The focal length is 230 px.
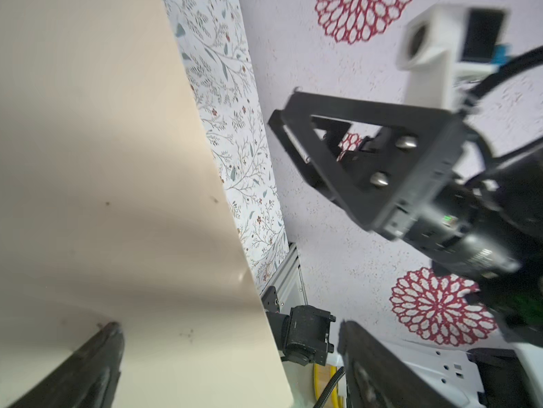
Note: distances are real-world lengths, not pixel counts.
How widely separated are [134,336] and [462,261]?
9.12 inches

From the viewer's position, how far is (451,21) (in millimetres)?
164

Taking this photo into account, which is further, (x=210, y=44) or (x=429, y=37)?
(x=210, y=44)

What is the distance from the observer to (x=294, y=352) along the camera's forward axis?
419mm

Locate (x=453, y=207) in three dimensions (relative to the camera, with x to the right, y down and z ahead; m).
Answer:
(0.127, 0.002, 0.186)

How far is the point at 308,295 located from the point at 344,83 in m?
0.607

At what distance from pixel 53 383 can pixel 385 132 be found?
17.4cm

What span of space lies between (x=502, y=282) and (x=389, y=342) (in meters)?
0.255

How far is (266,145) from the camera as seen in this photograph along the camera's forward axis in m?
0.641

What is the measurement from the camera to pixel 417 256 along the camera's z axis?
2.148ft

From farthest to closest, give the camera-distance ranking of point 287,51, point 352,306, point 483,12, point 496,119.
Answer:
point 352,306, point 287,51, point 496,119, point 483,12

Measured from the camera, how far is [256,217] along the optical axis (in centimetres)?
54.0

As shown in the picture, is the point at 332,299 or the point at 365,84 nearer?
the point at 365,84

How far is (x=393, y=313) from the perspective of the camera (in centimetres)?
71.7

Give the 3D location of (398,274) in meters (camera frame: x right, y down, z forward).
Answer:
(0.332, 0.176, 0.683)

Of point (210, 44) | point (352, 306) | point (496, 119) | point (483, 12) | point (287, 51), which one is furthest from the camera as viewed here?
point (352, 306)

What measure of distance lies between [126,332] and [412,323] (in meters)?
0.792

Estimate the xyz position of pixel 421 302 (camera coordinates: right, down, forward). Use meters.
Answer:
(0.387, 0.243, 0.682)

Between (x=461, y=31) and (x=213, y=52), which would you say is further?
(x=213, y=52)

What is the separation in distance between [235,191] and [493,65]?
376mm

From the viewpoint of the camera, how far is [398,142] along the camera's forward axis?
13.7cm

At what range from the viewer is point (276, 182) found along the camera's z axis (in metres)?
0.736

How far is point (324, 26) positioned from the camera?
1.951 feet
